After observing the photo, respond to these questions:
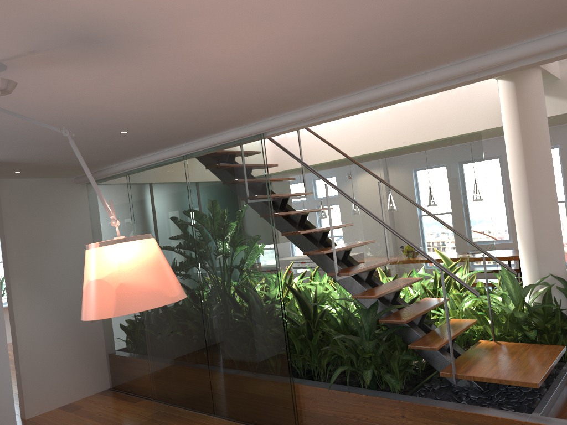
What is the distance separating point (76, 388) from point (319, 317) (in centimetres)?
282

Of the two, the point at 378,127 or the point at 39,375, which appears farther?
the point at 378,127

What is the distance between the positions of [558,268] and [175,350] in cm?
334

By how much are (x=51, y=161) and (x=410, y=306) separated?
3.16 m

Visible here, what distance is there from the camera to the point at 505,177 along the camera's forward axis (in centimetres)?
927

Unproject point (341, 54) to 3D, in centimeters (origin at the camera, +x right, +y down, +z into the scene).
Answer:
(26, -72, 224)

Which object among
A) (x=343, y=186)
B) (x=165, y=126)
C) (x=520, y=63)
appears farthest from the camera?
(x=343, y=186)

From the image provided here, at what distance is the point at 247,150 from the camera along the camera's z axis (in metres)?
3.77

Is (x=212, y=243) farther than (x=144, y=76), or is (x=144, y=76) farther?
(x=212, y=243)

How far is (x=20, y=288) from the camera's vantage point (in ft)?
15.8

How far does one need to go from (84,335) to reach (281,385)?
262 centimetres

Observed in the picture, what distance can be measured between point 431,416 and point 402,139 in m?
3.21

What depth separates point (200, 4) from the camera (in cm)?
157

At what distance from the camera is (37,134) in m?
3.11

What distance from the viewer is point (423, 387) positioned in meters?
3.47

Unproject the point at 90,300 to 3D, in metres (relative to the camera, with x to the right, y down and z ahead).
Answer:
(-0.61, 0.28, 1.56)

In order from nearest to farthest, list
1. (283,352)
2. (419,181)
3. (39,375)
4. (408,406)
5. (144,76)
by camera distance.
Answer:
1. (144,76)
2. (408,406)
3. (283,352)
4. (39,375)
5. (419,181)

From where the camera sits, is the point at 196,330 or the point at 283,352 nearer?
the point at 283,352

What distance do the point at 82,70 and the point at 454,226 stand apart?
427 centimetres

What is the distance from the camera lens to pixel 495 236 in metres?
9.53

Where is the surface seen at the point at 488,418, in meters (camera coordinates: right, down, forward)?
(1.17, 1.17, 2.79)

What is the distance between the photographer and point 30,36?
1654 millimetres

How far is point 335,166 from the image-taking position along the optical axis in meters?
6.22
